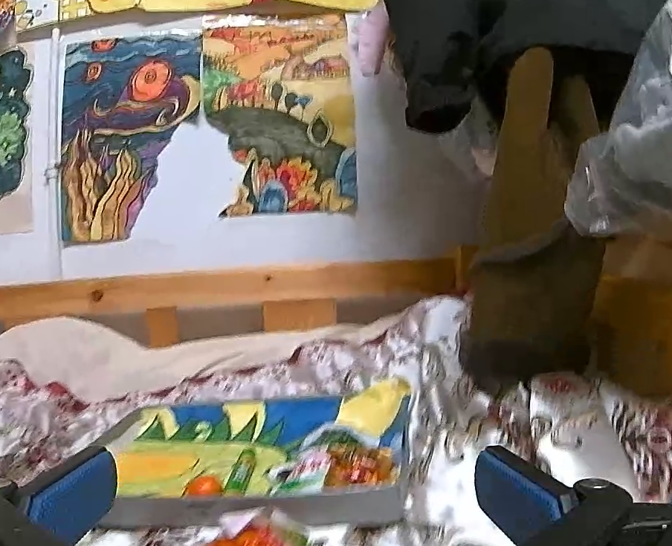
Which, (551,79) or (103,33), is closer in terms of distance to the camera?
(551,79)

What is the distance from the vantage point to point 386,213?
3.202 ft

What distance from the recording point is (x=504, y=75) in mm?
576

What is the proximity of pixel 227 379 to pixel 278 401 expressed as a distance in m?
0.12

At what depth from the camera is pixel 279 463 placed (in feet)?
1.84

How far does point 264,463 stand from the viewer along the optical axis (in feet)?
1.85

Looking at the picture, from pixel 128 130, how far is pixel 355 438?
67.3 cm

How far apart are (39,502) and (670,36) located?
17.20 inches

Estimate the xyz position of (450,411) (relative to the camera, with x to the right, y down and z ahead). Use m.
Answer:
(0.127, 0.150, 0.589)

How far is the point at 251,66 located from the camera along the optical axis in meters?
0.93

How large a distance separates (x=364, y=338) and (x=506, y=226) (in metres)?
0.36

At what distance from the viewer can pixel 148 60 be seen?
0.90 meters

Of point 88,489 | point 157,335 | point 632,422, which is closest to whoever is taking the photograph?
point 88,489

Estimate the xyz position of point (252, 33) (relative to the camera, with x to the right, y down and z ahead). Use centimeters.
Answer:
(-14.3, -43.2, 92.6)

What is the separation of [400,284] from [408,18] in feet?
1.48

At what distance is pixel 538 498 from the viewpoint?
9.4cm

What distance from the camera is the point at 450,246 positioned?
0.99 meters

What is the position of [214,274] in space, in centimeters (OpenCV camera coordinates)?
(-19.5, 0.1, 88.3)

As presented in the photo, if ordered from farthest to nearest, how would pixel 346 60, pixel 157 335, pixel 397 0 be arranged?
pixel 346 60, pixel 157 335, pixel 397 0

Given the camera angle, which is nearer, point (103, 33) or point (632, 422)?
point (632, 422)

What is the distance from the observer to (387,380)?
2.147 ft

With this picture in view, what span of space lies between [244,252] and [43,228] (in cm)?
36.9

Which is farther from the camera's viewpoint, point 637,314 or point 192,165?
point 192,165
